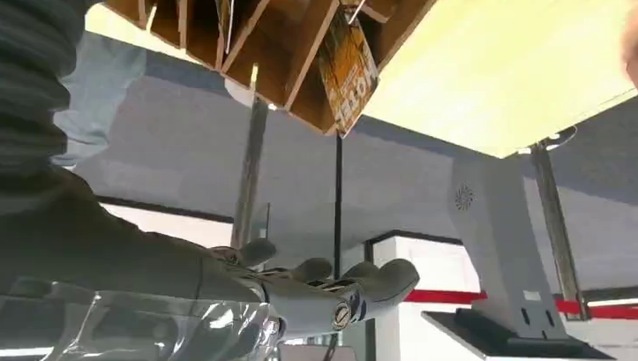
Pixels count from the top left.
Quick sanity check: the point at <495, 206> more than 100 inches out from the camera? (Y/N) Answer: N
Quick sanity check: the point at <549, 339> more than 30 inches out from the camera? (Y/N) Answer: Y
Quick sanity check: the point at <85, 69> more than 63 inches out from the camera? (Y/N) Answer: N
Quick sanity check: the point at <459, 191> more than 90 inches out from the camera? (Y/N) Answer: N
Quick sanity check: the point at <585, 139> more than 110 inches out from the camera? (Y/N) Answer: N
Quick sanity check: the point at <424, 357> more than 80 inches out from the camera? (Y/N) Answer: Y
